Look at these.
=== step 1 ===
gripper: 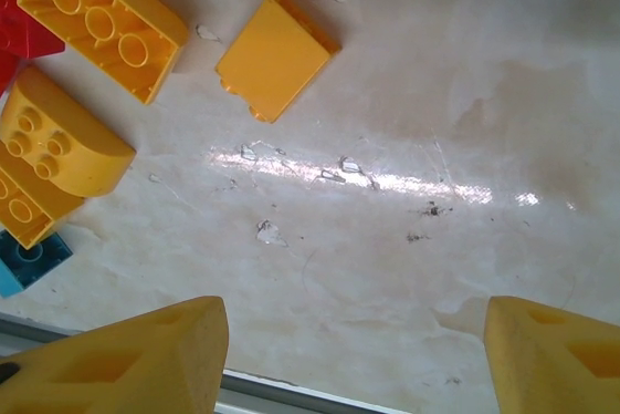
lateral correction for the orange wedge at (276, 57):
left
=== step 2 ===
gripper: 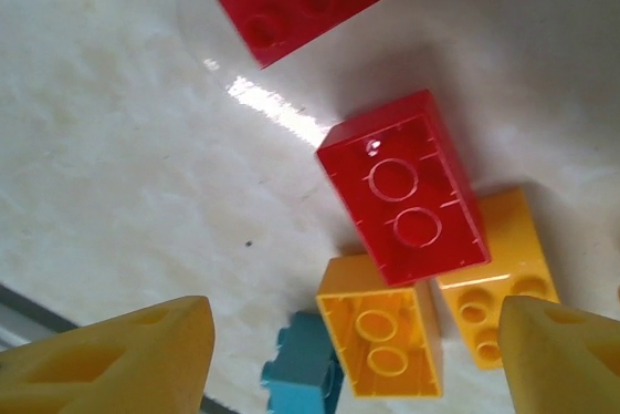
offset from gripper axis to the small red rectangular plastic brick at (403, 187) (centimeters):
1.3 right, then 1.3 up
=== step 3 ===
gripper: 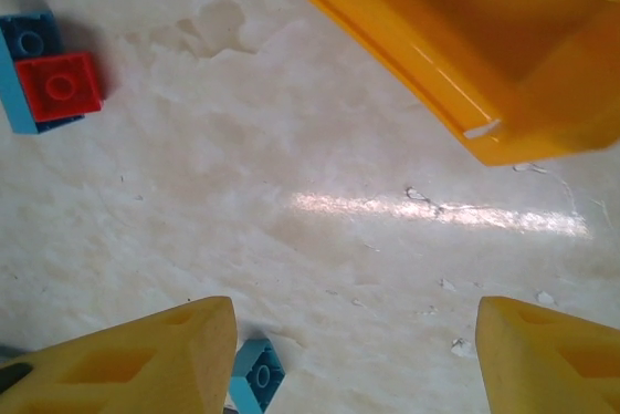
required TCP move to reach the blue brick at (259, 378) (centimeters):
6.2 left, then 18.3 down, then 12.2 forward
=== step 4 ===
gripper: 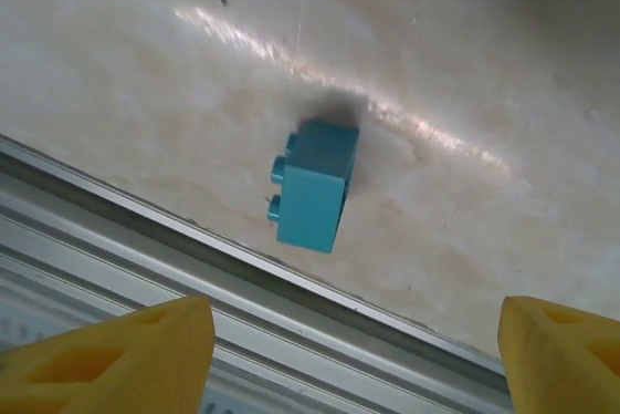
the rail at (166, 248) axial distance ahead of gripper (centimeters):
10.2
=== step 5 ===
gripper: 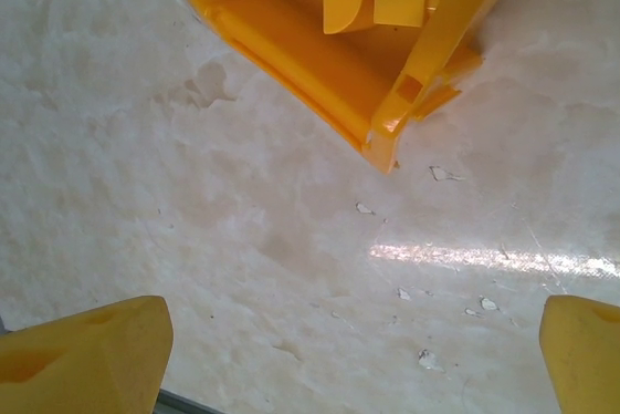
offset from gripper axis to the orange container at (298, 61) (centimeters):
2.4 left, then 2.6 up
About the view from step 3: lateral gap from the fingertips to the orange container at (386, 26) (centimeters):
1.1 right
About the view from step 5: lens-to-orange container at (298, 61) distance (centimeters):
19.0
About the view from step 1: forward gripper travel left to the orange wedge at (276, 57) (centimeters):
9.2
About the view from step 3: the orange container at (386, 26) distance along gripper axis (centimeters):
8.1
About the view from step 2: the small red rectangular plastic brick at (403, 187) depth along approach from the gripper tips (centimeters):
3.2
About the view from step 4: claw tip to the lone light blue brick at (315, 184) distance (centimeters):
4.8
